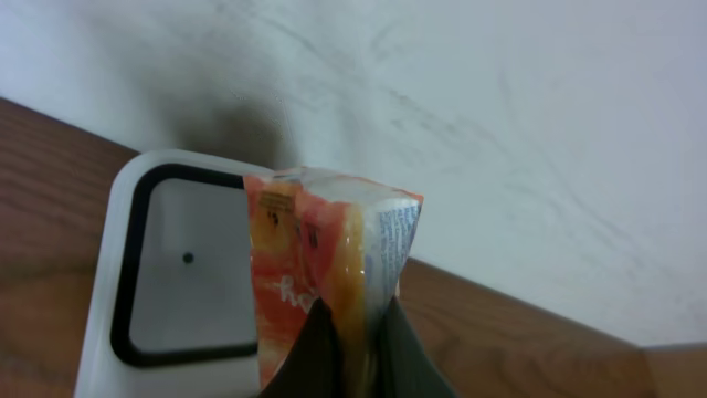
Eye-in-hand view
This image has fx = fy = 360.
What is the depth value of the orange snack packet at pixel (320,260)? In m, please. about 0.084 m
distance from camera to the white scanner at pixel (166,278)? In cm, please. about 15.5 cm
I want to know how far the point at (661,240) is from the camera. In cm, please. about 30.2 cm
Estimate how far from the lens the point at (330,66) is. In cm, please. about 17.7 cm
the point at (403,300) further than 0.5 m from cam no
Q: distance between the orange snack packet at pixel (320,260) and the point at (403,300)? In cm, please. about 27.4 cm
